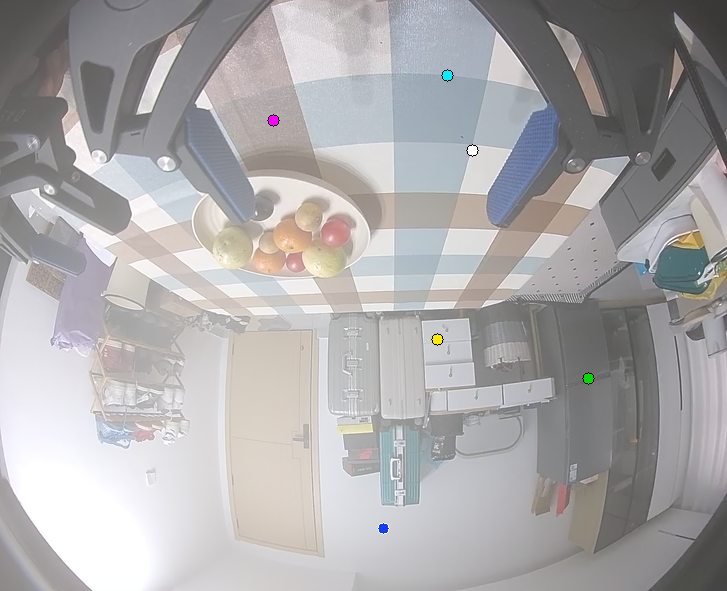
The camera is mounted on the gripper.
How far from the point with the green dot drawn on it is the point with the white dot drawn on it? 8.4 feet
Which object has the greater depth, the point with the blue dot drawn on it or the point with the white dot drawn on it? The point with the blue dot drawn on it
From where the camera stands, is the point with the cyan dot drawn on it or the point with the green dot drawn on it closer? The point with the cyan dot drawn on it
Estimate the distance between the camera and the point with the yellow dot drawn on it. 7.2 feet
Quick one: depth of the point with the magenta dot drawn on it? 0.6 feet
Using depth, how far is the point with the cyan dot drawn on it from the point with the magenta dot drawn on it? 0.5 feet
